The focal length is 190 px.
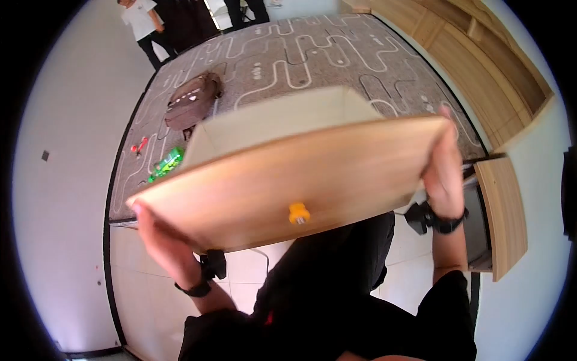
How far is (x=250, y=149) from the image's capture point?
0.149 m

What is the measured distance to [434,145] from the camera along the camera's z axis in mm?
176

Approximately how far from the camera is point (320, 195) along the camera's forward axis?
0.221 meters

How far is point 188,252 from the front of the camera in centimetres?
22.8

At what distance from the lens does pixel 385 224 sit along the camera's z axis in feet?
1.707

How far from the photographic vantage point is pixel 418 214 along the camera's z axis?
0.251 m

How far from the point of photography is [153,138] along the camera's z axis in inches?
29.56
